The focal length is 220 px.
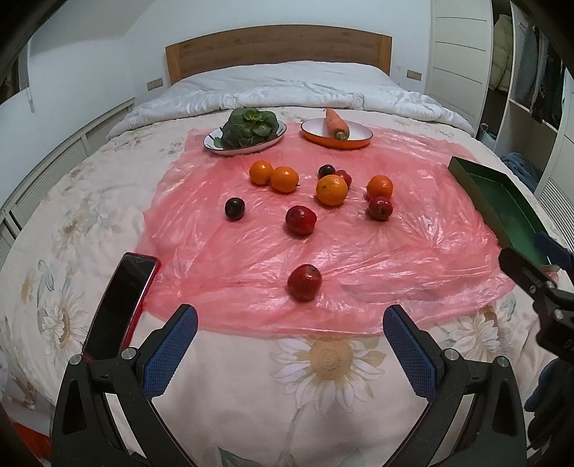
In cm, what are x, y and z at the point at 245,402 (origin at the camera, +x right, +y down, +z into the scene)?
(-3.5, 13.1, 14.3)

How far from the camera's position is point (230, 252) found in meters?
0.243

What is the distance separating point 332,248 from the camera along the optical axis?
9.58 inches

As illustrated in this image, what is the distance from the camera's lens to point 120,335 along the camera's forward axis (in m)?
0.172

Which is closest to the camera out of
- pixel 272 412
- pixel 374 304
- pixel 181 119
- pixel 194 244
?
pixel 272 412

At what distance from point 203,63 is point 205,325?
1.911 metres

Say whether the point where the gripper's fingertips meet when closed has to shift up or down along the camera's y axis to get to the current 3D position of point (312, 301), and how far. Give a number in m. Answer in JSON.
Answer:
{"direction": "down", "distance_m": 0.020}

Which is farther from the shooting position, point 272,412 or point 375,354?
point 375,354

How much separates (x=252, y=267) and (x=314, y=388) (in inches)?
5.29

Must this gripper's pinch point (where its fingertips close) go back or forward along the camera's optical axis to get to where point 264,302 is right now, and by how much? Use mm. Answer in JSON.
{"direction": "forward", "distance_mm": 72}

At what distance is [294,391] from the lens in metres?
0.150

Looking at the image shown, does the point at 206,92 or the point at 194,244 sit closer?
the point at 194,244

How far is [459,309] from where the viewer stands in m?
0.179

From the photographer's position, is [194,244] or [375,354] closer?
[375,354]

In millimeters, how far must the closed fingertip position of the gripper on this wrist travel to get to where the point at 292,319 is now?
69

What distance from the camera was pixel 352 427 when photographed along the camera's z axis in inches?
4.89

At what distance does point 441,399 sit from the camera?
4.2 centimetres

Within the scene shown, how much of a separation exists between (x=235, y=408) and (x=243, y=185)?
0.960 ft

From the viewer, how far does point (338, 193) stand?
0.929 ft

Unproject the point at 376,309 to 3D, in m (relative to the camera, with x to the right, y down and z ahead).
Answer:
(0.084, 0.063, 0.191)

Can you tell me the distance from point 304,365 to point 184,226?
0.707 feet

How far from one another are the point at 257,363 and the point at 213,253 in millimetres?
131

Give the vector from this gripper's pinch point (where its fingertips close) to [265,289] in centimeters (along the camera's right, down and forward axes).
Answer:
(-2.2, 1.0, 8.1)

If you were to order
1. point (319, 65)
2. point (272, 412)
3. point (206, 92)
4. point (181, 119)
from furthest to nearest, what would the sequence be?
point (319, 65) > point (206, 92) > point (181, 119) > point (272, 412)

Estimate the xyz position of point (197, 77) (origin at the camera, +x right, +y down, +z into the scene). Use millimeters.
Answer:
(-588, -1069, 1046)

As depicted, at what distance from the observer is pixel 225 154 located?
1.358ft

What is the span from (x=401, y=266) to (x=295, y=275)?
0.121 meters
